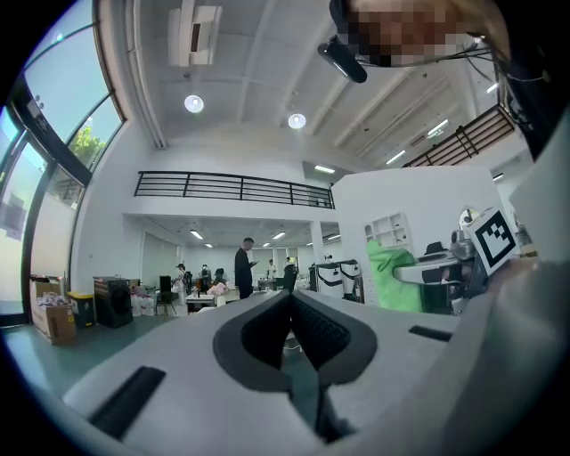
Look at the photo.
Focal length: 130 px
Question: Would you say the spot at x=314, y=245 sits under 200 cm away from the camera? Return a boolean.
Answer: False

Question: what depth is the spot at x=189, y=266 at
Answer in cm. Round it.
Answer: 554

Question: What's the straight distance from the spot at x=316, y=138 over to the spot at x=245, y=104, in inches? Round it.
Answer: 127

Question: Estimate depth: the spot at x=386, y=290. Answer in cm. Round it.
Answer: 19

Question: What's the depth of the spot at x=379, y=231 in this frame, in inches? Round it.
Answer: 106

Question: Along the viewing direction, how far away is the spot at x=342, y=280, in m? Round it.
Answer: 3.05

